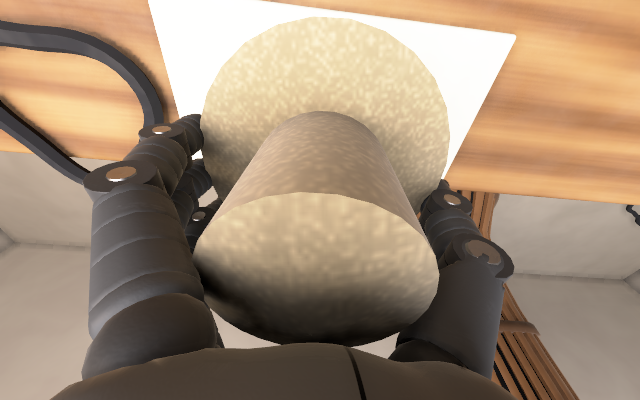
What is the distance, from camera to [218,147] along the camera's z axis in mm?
109

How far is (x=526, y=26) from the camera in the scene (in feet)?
0.77

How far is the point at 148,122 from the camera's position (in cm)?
27.4

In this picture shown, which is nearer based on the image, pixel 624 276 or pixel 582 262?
pixel 582 262

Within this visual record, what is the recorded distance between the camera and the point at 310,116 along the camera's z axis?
8.6 centimetres

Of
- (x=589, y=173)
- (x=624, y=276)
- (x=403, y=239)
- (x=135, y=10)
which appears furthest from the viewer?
(x=624, y=276)

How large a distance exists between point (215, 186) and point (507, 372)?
0.85 meters

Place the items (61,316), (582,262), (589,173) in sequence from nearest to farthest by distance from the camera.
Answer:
(589,173), (61,316), (582,262)

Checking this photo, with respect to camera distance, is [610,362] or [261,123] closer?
[261,123]

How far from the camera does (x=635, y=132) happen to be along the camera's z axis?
0.999 feet

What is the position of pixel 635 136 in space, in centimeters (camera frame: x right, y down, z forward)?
(41.6, -8.4, 30.8)

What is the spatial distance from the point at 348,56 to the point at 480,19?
242mm

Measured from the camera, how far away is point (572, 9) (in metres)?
0.23

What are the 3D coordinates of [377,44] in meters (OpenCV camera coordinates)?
(0.021, -0.057, 0.086)

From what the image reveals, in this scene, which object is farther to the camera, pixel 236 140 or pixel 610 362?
pixel 610 362

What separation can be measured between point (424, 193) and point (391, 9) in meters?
0.21

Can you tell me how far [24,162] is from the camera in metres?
1.14

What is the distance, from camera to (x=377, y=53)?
0.285ft

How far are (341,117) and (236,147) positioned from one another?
50mm

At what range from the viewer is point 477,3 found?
8.81 inches

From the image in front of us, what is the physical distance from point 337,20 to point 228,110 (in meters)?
0.05

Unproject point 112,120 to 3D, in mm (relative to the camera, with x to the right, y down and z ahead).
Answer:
(-260, -100, 293)

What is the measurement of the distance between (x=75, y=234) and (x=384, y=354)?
1.97m
